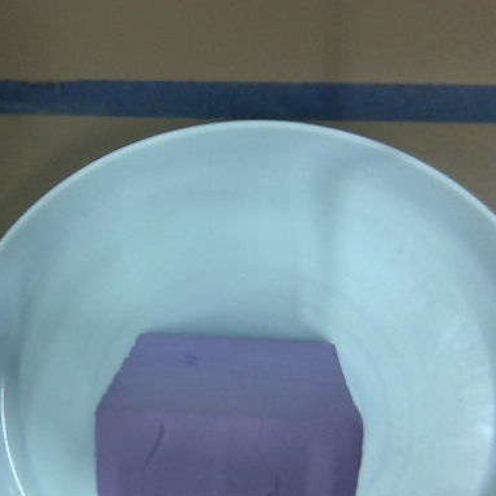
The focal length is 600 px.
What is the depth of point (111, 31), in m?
0.173
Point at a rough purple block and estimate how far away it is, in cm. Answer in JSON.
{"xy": [225, 484], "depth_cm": 13.5}
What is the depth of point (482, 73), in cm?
16.6
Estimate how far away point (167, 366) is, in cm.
16.2
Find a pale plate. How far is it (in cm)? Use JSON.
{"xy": [290, 222], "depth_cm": 17.7}
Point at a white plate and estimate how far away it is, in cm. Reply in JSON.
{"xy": [251, 235], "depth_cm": 18.0}
